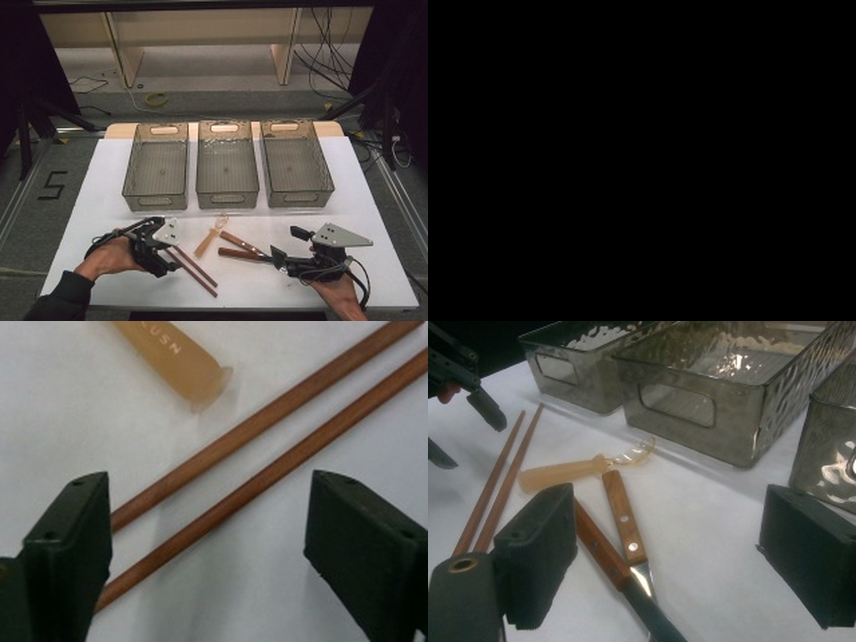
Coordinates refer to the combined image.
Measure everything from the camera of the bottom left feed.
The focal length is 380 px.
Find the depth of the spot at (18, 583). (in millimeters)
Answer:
Its depth is about 61 millimeters.
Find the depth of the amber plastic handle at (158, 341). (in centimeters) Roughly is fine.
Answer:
About 14 centimeters from the camera.
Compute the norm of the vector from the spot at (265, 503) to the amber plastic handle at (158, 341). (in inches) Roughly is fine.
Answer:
My estimate is 3 inches.
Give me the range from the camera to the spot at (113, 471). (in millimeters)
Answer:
Close to 142 millimeters.
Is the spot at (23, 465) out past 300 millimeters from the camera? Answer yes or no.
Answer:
No
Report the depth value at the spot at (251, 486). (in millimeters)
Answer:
Roughly 139 millimeters from the viewpoint.
